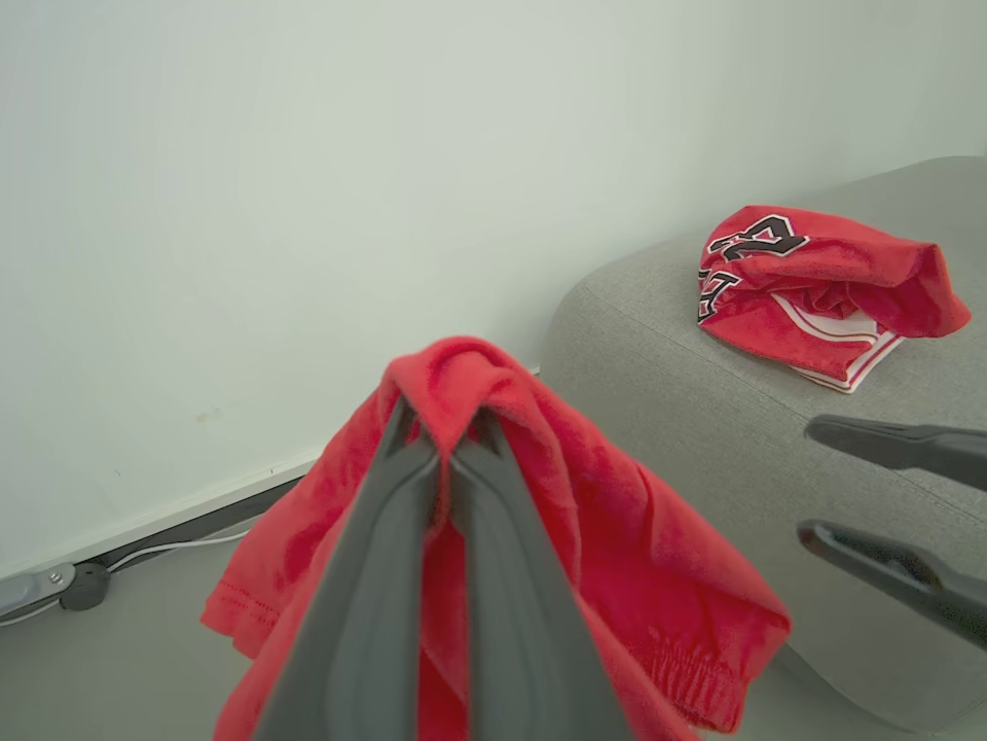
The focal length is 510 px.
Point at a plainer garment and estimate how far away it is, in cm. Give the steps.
Position in the image: (819, 289)
Endpoints: (809, 379), (854, 221)
Size in pixels = √((854 − 809)² + (379 − 221)²) = 164 px
Actual size ≈ 13.9 cm
Depth = focal length × actual size / size in pixels = 510 × 13.9 / 164 = 43.2 cm
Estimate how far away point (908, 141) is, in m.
1.007
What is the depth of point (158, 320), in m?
0.510
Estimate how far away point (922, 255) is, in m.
0.365
